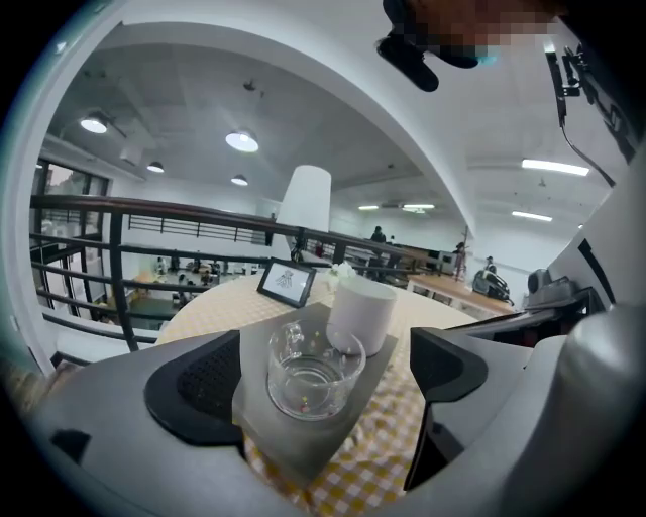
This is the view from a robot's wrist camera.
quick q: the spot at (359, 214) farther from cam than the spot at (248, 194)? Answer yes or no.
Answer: yes
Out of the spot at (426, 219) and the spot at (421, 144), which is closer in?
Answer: the spot at (421, 144)
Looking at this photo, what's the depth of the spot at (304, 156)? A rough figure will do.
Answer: 13 feet
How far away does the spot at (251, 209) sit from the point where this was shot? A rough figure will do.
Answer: 15 feet
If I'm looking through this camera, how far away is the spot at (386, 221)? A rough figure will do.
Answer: 19 feet
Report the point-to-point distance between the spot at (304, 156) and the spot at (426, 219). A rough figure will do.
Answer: 15 feet
